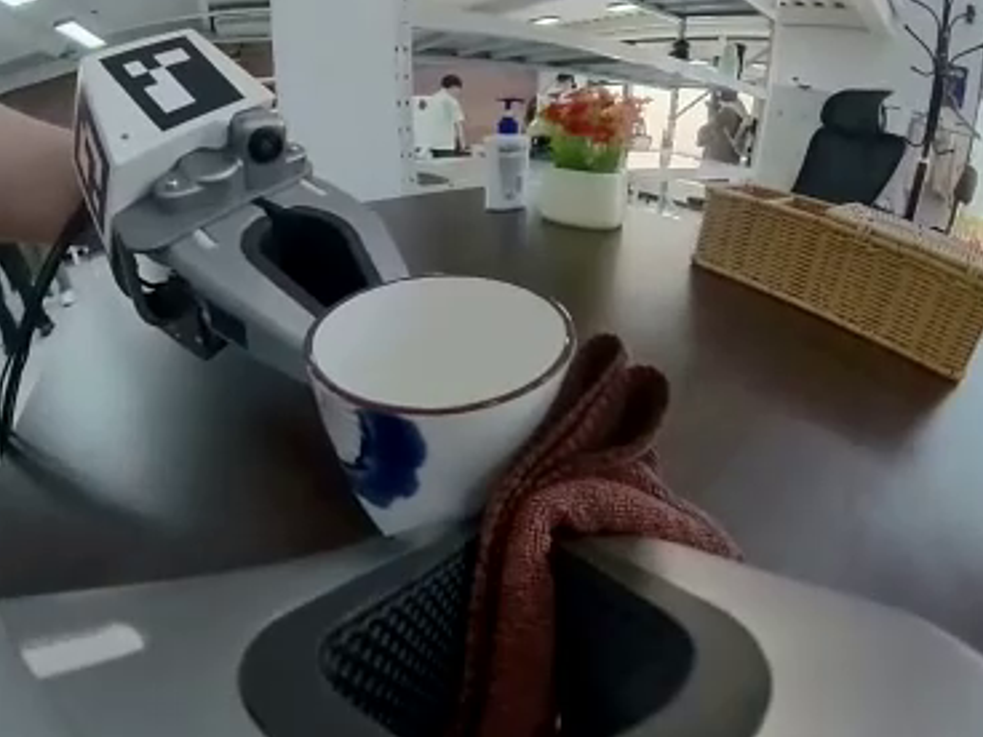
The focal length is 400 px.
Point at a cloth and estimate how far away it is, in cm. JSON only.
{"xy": [586, 473], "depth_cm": 8.3}
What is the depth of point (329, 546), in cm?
14.1
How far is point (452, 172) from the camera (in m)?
1.079
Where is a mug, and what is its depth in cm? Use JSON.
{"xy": [436, 380], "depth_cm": 9.1}
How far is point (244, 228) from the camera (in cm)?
15.3
